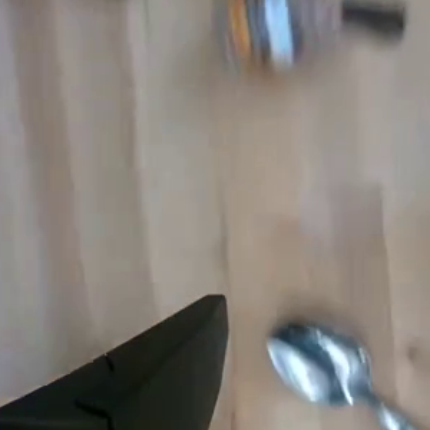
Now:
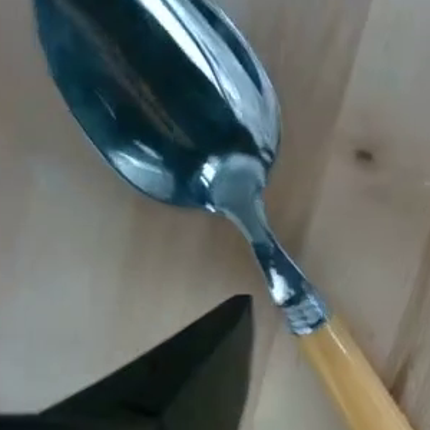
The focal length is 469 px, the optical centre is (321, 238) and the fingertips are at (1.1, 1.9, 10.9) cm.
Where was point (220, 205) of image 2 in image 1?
[354, 395]
